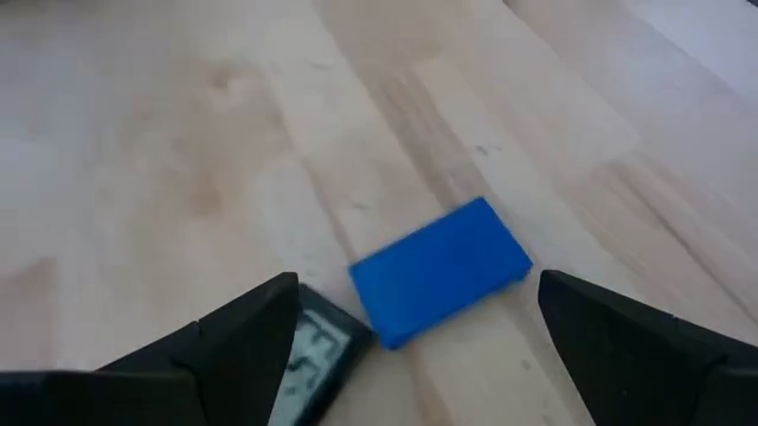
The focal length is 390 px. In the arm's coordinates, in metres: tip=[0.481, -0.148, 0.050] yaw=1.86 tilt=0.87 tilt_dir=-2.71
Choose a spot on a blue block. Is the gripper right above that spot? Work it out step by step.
Blue block: at (458, 259)
Spot straight below the gripper: (426, 313)
Error right in the image ≈ 0.013 m
Error up in the image ≈ 0.019 m
Image right, in the arm's axes = (cos(yaw), sin(yaw)) = (cos(1.86), sin(1.86)) = (-0.285, 0.958)
Image up, in the arm's axes = (-sin(yaw), cos(yaw)) = (-0.958, -0.285)
Move = error right × image right + error up × image up = 0.013 × (-0.285, 0.958) + 0.019 × (-0.958, -0.285) = (-0.022, 0.007) m
New position = tip + move = (0.481, -0.148) + (-0.022, 0.007) = (0.459, -0.141) m
Distance to move = √((-0.022)² + 0.007²) = 0.023 m
Lined up (within 0.02 m)? 0.023 ≥ 0.02, so no
